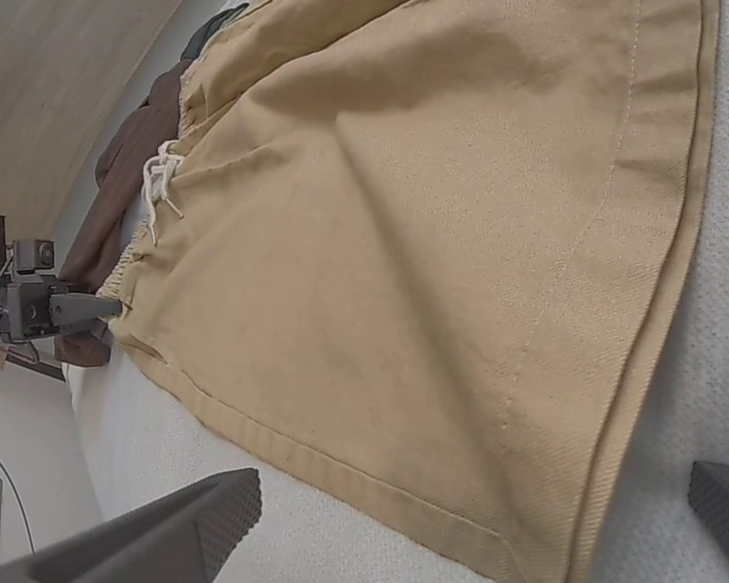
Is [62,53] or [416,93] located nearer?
[416,93]

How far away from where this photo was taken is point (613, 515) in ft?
0.246

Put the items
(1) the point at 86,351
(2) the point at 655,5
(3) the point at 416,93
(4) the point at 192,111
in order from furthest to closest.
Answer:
(1) the point at 86,351
(4) the point at 192,111
(3) the point at 416,93
(2) the point at 655,5

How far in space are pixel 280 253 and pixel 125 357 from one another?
0.282 metres

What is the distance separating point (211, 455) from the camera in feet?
0.696

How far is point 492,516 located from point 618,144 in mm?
93

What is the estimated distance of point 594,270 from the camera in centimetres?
9.2

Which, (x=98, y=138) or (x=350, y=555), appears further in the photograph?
(x=98, y=138)

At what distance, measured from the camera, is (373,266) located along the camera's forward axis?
6.25 inches

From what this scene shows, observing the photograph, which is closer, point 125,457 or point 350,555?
point 350,555

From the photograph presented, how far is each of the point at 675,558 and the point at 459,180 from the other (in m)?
0.113

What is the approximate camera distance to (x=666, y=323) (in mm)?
75

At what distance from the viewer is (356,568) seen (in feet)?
0.401

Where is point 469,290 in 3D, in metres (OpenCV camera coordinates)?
(0.026, 0.000, 0.114)

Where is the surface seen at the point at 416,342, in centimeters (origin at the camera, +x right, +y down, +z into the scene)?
(1.4, 1.5, 13.2)

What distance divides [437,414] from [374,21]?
0.655 feet

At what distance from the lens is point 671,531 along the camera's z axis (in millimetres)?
65

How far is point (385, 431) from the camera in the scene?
0.131m

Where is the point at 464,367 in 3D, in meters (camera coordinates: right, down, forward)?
(0.023, 0.018, 0.107)

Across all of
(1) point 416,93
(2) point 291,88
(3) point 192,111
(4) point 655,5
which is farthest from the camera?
(3) point 192,111

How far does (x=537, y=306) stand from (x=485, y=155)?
57mm

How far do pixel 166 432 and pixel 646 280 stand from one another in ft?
0.886

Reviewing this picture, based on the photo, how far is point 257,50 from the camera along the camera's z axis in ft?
0.962
